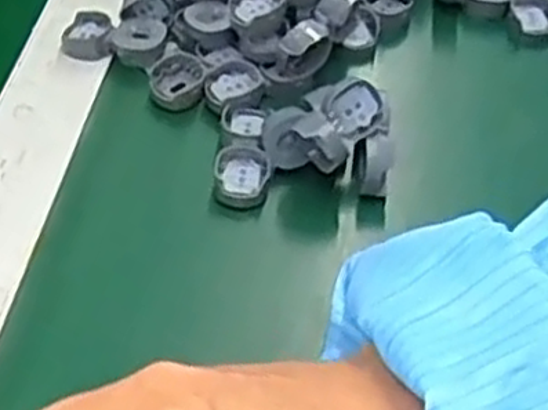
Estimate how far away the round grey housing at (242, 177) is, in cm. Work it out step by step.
Endpoints: (242, 146), (242, 211)
True size ≈ 3.0 cm
Apparent size = 211 - 146 = 65 px
Focal length ≈ 940 px
Depth = focal length * true size / apparent size = 940 * 3.0 / 65 = 43.4 cm
